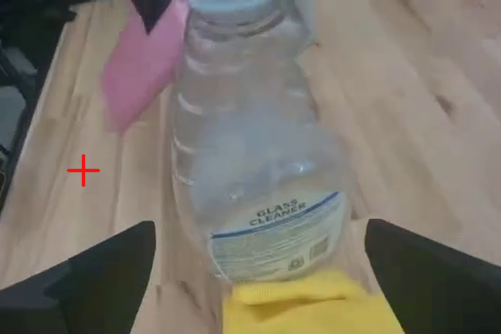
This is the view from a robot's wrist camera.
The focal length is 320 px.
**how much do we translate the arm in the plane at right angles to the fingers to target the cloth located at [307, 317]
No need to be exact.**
right 4 cm and down 12 cm

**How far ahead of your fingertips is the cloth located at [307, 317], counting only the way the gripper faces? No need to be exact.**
approximately 8 cm

